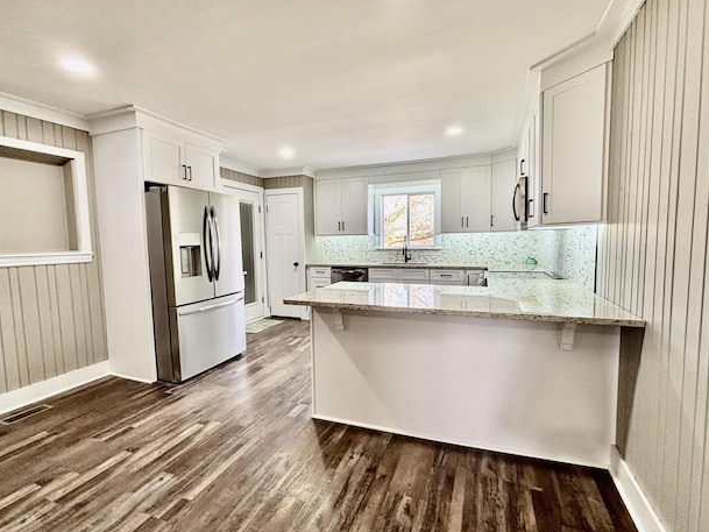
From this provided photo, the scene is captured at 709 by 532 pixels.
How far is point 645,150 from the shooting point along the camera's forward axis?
1.61 metres

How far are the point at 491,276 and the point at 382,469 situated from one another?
7.57 ft

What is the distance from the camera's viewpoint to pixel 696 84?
1.23 meters

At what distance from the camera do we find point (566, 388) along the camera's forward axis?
1.99 metres

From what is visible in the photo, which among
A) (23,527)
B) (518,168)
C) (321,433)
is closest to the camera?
(23,527)

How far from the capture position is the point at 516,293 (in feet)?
7.77

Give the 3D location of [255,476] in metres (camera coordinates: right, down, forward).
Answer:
(-0.55, 1.17, 1.93)

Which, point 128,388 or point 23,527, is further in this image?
point 128,388

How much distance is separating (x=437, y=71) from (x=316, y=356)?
218 cm

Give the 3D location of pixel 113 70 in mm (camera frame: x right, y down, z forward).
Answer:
(-1580, -1278, 2283)

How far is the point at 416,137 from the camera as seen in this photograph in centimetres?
400

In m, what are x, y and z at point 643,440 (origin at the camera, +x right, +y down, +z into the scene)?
(1.30, 0.79, 1.60)

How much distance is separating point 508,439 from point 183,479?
1.89 m

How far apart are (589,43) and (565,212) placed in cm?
97

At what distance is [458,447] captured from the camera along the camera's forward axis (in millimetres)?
2198

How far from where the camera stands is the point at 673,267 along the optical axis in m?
1.35

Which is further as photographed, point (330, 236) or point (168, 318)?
point (330, 236)

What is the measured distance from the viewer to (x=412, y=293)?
2.44 metres

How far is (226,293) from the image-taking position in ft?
12.3

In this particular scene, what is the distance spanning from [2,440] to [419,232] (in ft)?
16.3

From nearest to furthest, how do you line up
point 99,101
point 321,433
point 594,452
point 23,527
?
point 23,527 < point 594,452 < point 321,433 < point 99,101

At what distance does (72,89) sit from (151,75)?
2.39 feet

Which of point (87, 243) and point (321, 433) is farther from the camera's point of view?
point (87, 243)
